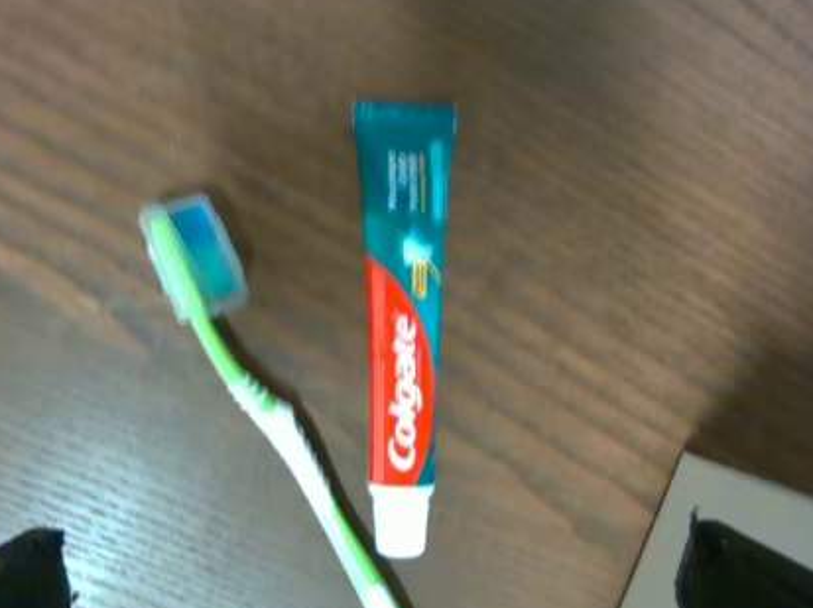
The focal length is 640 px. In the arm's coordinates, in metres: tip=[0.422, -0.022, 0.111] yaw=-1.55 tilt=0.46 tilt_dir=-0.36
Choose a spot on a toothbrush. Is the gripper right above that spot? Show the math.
Toothbrush: at (187, 241)
Where the gripper would land: (295, 425)
Offset right in the picture ≈ -0.033 m
Offset up in the picture ≈ 0.059 m
Picture right, in the arm's axes = (cos(yaw), sin(yaw)) = (cos(-1.55), sin(-1.55)) = (0.021, -1.000)
Picture up, in the arm's axes = (-sin(yaw), cos(yaw)) = (1.000, 0.021)
Move = offset right × picture right + offset up × picture up = -0.033 × (0.021, -1.000) + 0.059 × (1.000, 0.021) = (0.058, 0.034) m
New position = tip + move = (0.422, -0.022) + (0.058, 0.034) = (0.480, 0.012) m
Length of the move = √(0.058² + 0.034²) = 0.067 m
Lined up (within 0.02 m)? 0.067 ≥ 0.02, so no
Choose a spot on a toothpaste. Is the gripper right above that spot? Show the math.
Toothpaste: at (406, 132)
Where the gripper would land: (295, 425)
Offset right in the picture ≈ 0.036 m
Offset up in the picture ≈ 0.095 m
Picture right, in the arm's axes = (cos(yaw), sin(yaw)) = (cos(-1.55), sin(-1.55)) = (0.021, -1.000)
Picture up, in the arm's axes = (-sin(yaw), cos(yaw)) = (1.000, 0.021)
Move = offset right × picture right + offset up × picture up = 0.036 × (0.021, -1.000) + 0.095 × (1.000, 0.021) = (0.096, -0.034) m
New position = tip + move = (0.422, -0.022) + (0.096, -0.034) = (0.518, -0.056) m
Length of the move = √(0.096² + (-0.034)²) = 0.102 m
Lined up (within 0.02 m)? 0.102 ≥ 0.02, so no
